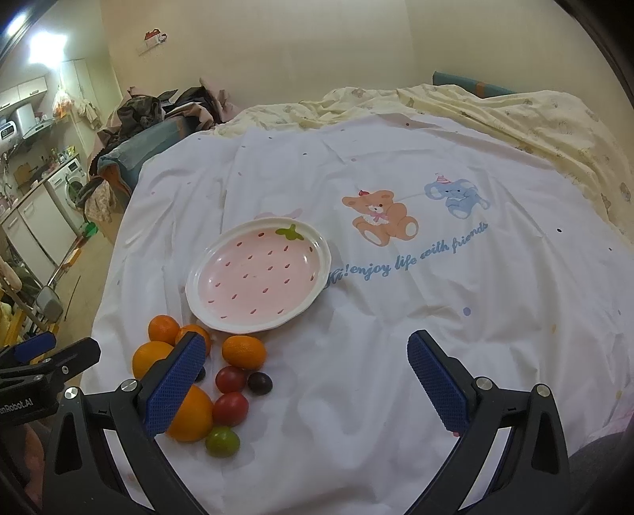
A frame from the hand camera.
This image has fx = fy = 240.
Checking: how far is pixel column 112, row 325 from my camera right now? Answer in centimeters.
I'd estimate 26 centimeters.
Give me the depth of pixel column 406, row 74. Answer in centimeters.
Somewhere near 120 centimeters.
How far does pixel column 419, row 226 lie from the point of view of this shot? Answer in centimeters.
34 centimeters or so.
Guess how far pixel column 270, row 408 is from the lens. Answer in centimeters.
Close to 20 centimeters.
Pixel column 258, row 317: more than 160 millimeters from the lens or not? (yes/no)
yes
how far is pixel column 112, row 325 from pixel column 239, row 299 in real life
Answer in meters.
That's roughly 0.20 meters.
